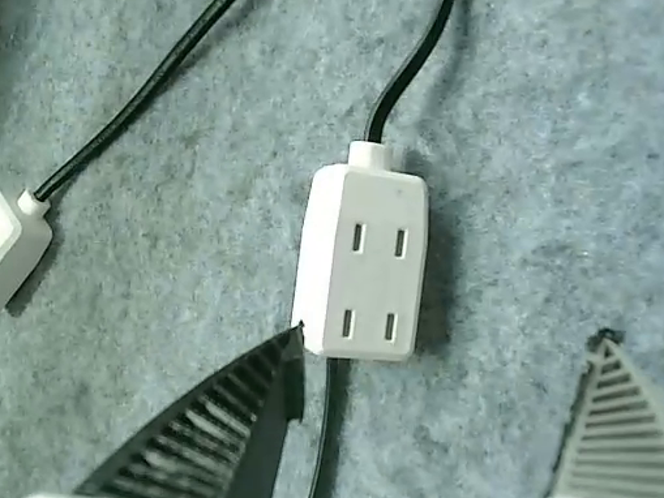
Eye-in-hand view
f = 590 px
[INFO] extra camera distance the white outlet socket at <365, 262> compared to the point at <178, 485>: 6.4 cm.
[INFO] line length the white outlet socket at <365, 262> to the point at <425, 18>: 7.2 cm.
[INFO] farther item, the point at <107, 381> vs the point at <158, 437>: The point at <107, 381>.
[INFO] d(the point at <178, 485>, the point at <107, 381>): 15.6 cm.
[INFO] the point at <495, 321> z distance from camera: 15.5 cm.
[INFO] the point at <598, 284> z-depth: 14.4 cm.
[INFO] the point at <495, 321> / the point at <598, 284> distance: 2.6 cm.
